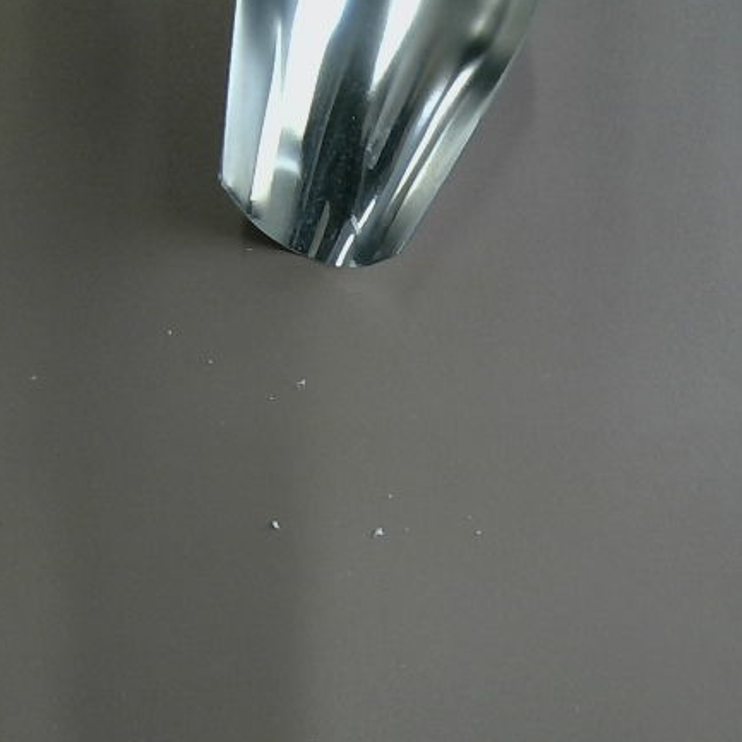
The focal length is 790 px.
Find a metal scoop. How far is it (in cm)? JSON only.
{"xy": [360, 105], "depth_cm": 27.4}
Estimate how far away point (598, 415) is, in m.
0.304
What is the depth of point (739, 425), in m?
0.304
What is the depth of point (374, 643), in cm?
30.7
